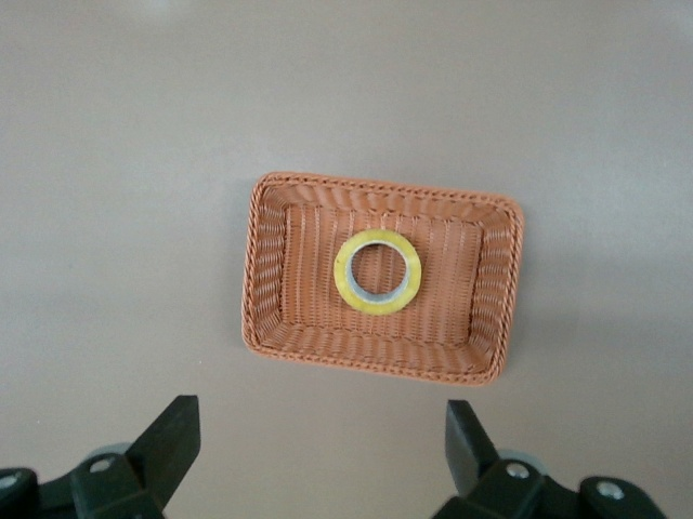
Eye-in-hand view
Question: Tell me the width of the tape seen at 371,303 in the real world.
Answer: about 0.111 meters

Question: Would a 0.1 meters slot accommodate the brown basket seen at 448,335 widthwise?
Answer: no

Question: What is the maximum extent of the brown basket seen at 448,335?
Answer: about 0.343 meters

